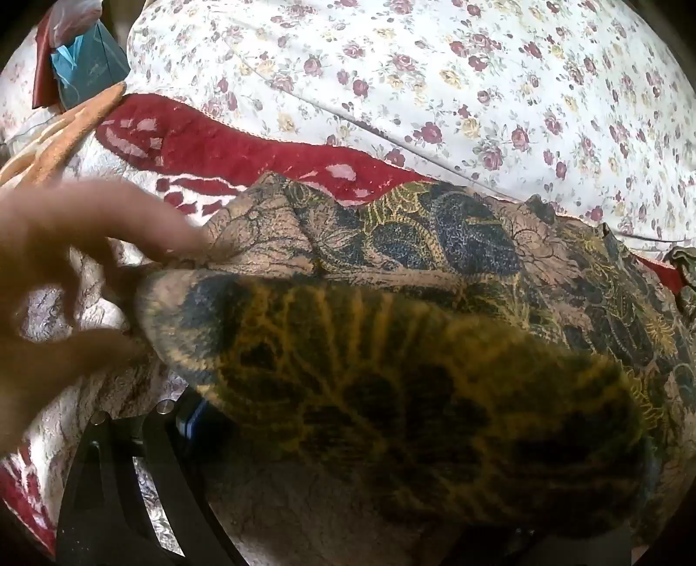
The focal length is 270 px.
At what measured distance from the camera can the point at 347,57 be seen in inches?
9.13

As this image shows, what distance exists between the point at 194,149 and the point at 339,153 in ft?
0.55

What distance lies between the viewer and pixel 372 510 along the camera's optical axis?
0.221 ft

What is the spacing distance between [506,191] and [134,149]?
0.42 metres

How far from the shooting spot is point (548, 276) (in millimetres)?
152

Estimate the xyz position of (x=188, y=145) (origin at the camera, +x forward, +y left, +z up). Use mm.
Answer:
(239, 178, 160)

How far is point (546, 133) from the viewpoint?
8.36 inches

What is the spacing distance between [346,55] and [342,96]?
60 mm

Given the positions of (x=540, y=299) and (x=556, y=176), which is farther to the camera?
(x=556, y=176)

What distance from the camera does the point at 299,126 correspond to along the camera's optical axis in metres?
0.28

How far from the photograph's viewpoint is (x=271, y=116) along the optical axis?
27.6 cm

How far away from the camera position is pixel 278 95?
0.26 meters

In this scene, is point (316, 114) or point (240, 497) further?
point (316, 114)

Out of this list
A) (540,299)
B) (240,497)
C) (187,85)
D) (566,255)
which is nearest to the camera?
(240,497)

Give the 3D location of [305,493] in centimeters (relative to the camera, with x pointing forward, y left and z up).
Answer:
(7.3, 1.4, -7.3)

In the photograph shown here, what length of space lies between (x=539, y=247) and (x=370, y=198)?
15.1cm

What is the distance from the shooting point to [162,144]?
0.22m
